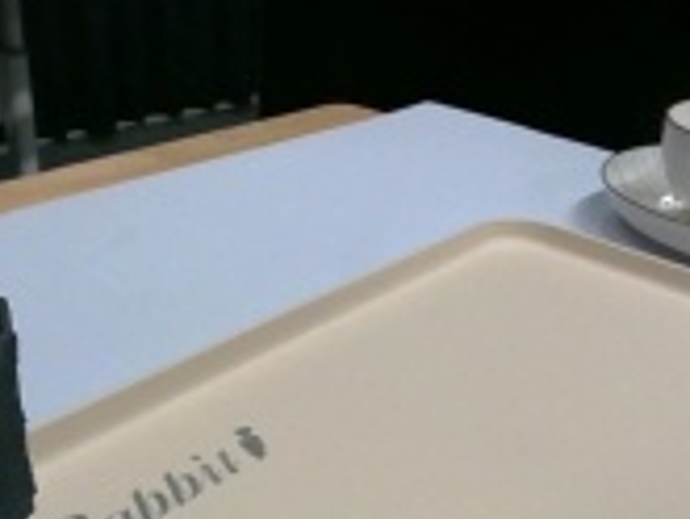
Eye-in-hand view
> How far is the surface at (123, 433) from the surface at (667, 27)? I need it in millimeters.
Straight line: 824 mm.
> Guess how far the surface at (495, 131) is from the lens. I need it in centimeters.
About 72.7 cm.
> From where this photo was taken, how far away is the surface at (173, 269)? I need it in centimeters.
Close to 46.2 cm.
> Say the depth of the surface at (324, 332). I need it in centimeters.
About 40.6 cm from the camera.
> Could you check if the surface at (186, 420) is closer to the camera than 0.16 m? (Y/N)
N
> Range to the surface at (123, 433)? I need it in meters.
It's about 0.329 m away.
